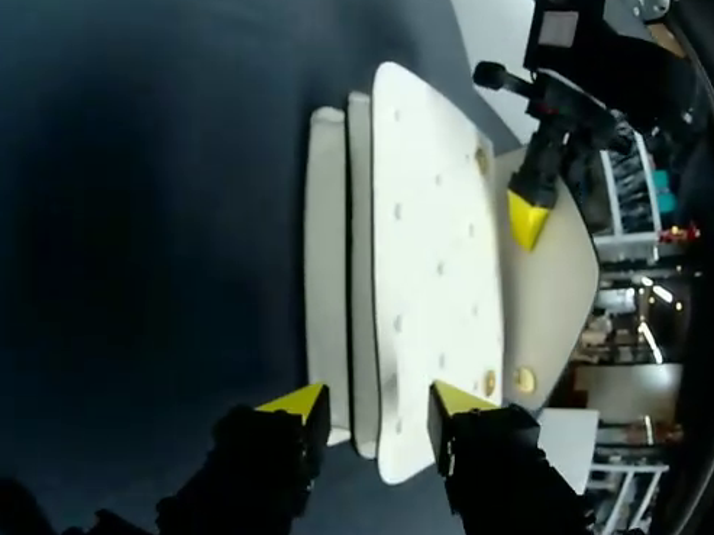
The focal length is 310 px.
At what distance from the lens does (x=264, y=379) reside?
0.136 meters

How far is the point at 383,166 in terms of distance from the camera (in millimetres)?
121

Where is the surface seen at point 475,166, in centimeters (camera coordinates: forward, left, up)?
(18.4, -7.8, 6.7)

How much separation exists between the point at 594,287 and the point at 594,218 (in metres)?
2.592

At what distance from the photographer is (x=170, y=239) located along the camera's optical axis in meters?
0.110

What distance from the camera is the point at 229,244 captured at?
130 mm

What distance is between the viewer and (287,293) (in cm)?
15.0

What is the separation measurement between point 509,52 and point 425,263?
39.2cm

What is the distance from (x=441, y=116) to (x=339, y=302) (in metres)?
0.120

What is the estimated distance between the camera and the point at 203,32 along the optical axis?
11.3 centimetres

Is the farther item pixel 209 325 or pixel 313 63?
pixel 313 63

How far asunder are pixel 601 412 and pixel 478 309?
4.129 meters

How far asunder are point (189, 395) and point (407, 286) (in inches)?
4.16

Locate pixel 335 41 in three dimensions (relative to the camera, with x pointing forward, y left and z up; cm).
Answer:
(18.1, 1.9, 16.6)

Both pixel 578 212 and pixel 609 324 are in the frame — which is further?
pixel 609 324

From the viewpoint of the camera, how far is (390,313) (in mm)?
119

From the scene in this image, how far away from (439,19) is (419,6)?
5.6cm

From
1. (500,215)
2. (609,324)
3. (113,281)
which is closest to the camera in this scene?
(113,281)

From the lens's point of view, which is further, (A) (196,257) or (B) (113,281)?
(A) (196,257)

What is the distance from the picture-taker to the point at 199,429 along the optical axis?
109 mm

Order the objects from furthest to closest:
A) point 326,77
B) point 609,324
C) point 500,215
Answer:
point 609,324, point 500,215, point 326,77

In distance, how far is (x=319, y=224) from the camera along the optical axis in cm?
15.8

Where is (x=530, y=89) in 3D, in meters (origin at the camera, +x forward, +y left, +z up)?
(0.122, -0.089, 0.094)
